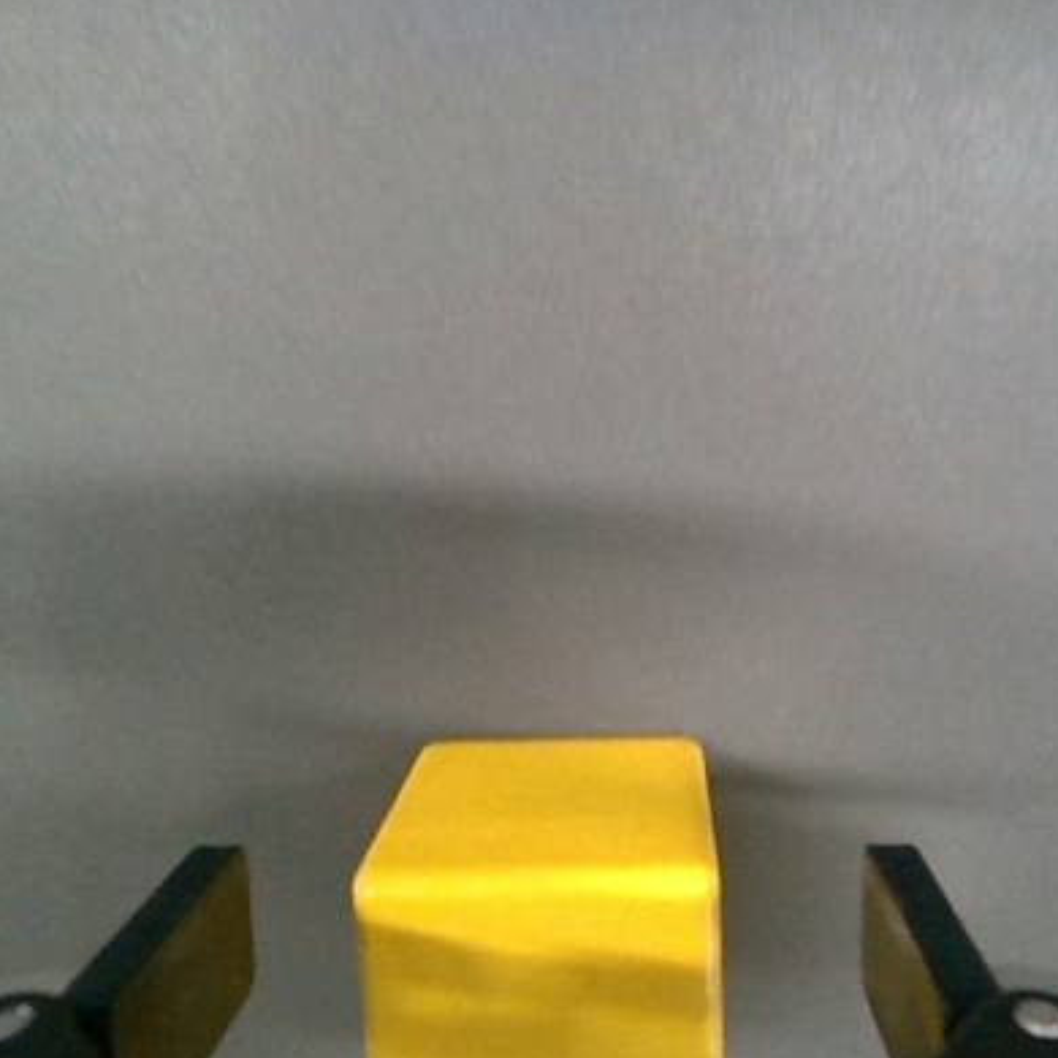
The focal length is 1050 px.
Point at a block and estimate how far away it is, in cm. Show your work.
Pixel: (541, 945)
Endpoints: (362, 952), (720, 946)
Apparent size = sqrt((720 - 362)**2 + (952 - 946)**2) = 358 px
True size ~ 4.5 cm
Distance = focal length * true size / apparent size = 1050 * 4.5 / 358 = 13.2 cm
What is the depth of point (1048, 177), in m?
0.173
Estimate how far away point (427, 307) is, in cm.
17.6
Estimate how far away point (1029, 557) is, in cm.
18.1
